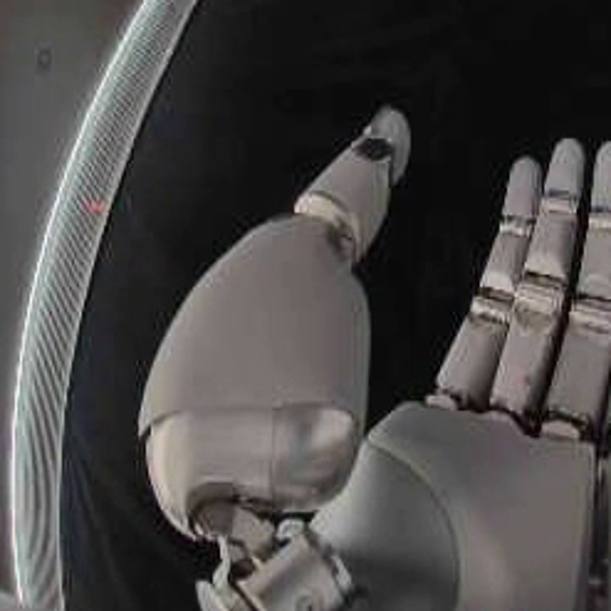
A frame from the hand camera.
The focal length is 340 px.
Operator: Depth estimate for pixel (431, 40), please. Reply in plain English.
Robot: The distance between the lens and pixel (431, 40) is 0.63 m.
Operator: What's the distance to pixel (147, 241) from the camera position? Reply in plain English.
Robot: The camera's distance to pixel (147, 241) comes out to 1.08 m.
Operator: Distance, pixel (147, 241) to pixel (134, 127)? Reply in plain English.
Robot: Measured point to point, pixel (147, 241) and pixel (134, 127) are 0.52 m apart.
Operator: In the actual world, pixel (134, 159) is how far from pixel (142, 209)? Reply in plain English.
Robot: The Euclidean distance from pixel (134, 159) to pixel (142, 209) measures 0.25 m.
